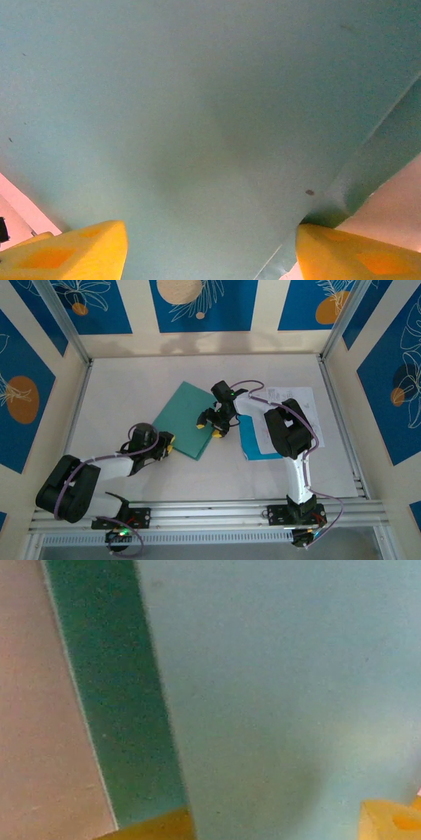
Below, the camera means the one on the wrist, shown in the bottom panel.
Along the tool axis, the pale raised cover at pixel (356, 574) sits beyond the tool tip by 2.7 centimeters.
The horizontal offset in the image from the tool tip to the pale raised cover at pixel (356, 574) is 1.3 centimeters right.
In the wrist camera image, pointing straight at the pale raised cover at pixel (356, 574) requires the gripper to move up.
